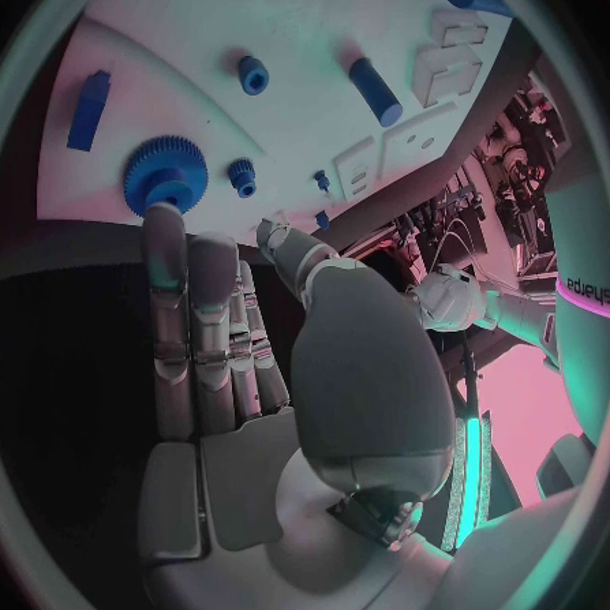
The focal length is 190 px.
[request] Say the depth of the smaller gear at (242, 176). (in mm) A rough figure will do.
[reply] The smaller gear at (242, 176) sits 133 millimeters from the camera.
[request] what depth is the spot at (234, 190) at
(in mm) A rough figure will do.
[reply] Along the camera's viewing axis, the spot at (234, 190) is 162 millimeters out.
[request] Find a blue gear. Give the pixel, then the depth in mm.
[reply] (163, 176), 84 millimeters
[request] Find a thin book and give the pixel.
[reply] I can't tell, because I don't see any thin book.
